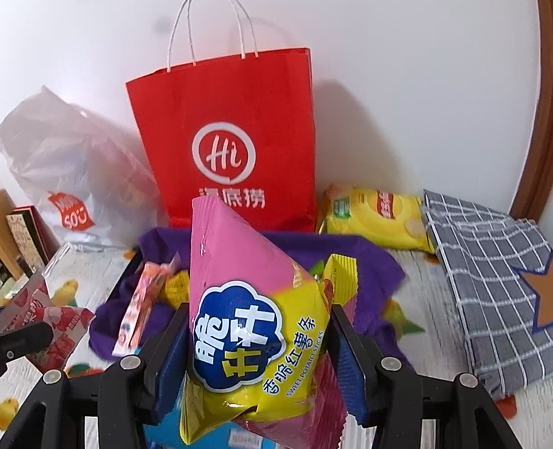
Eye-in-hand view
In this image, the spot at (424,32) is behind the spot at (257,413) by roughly 0.220 metres.
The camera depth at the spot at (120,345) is 0.243 metres.
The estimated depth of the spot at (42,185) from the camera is 0.313 metres.
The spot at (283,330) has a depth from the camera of 0.089 metres.
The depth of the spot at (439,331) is 0.278 metres.
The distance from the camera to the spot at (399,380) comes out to 0.066 metres.
